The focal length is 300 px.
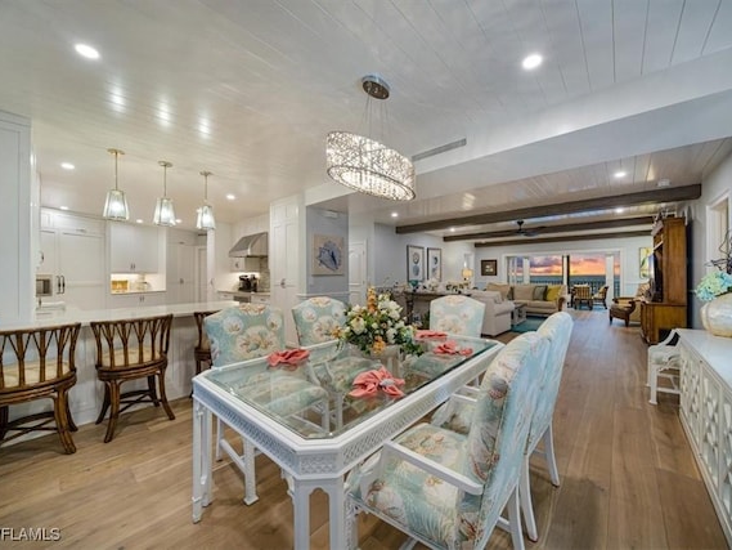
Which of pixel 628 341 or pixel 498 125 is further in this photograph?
pixel 628 341

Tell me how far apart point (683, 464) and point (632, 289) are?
32.9 ft

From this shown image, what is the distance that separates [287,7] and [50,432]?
135 inches

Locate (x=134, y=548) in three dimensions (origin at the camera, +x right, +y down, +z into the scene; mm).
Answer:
(-1069, 1270, 1452)

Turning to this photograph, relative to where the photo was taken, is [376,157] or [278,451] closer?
[278,451]

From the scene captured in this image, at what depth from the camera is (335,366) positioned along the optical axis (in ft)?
6.18

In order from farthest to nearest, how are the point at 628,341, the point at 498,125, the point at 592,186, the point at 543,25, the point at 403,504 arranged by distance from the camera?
the point at 628,341 → the point at 592,186 → the point at 498,125 → the point at 543,25 → the point at 403,504

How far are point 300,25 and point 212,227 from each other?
2803mm

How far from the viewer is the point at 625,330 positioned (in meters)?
6.11

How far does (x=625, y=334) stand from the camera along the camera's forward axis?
18.8 feet

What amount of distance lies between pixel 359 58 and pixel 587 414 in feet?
10.9

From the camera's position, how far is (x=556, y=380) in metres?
1.49

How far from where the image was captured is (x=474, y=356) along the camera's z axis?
1.92 metres

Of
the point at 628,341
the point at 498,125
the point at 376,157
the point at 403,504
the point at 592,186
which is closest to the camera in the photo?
the point at 403,504

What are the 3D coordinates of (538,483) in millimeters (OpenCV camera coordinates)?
(1063, 1275, 1750)

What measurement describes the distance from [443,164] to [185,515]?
315cm

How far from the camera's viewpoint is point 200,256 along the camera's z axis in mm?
8093

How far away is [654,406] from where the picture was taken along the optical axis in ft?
8.58

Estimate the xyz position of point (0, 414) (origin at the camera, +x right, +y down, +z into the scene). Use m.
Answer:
(-2.58, 0.99, 2.27)

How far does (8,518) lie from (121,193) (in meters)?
2.53

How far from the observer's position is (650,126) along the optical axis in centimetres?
191

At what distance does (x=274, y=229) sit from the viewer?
524cm

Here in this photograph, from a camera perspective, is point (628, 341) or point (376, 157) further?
point (628, 341)
